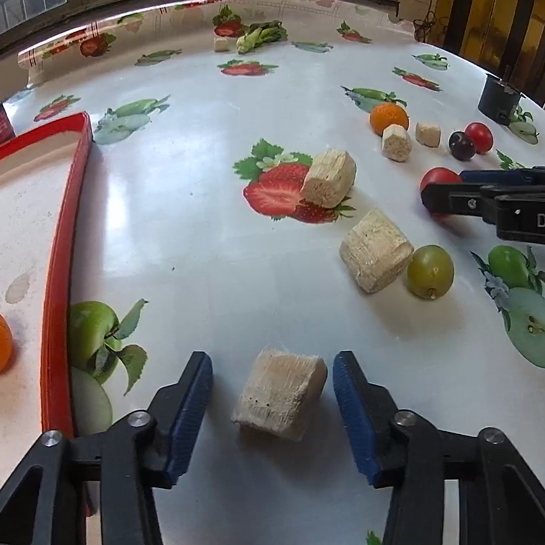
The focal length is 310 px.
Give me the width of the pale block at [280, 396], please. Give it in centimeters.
The pale block at [280, 396]: about 2.6 centimeters.
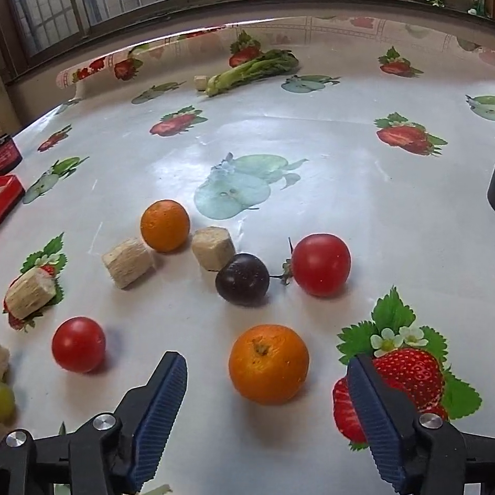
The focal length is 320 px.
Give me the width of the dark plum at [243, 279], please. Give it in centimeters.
The dark plum at [243, 279]: about 2.8 centimeters.
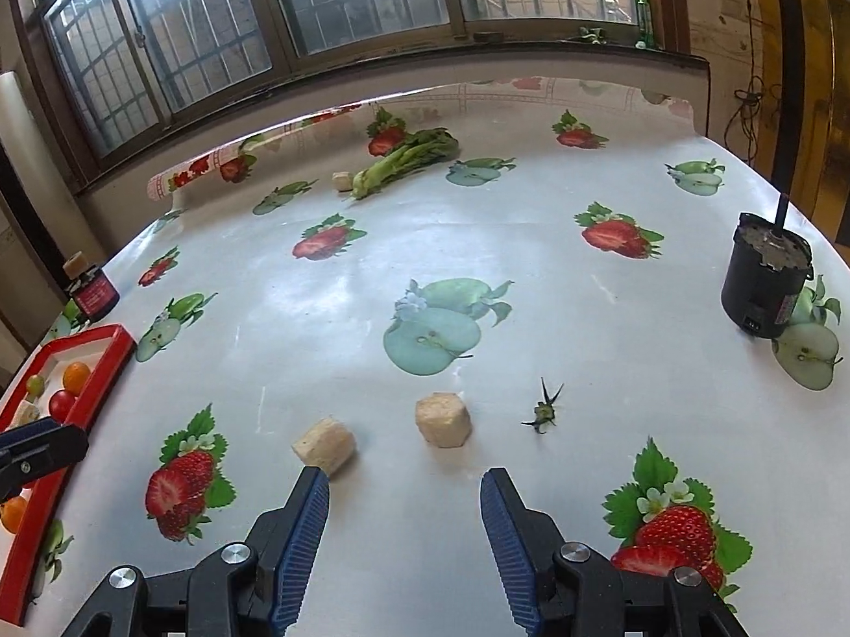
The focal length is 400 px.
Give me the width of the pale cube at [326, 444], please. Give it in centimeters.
The pale cube at [326, 444]: about 2.8 centimeters.
